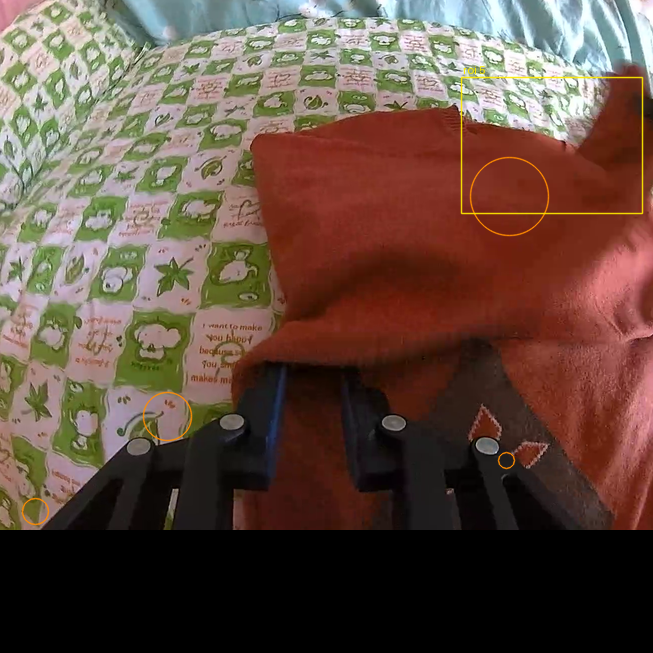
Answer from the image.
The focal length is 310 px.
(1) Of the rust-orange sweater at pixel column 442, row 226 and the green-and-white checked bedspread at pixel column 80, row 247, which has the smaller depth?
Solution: rust-orange sweater
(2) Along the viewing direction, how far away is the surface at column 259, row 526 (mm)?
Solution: 85
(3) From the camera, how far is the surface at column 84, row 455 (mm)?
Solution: 94
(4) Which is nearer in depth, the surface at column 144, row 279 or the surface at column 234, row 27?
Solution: surface at column 144, row 279
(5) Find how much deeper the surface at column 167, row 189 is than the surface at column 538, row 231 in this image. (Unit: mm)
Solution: 51
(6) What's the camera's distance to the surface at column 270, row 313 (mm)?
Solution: 150
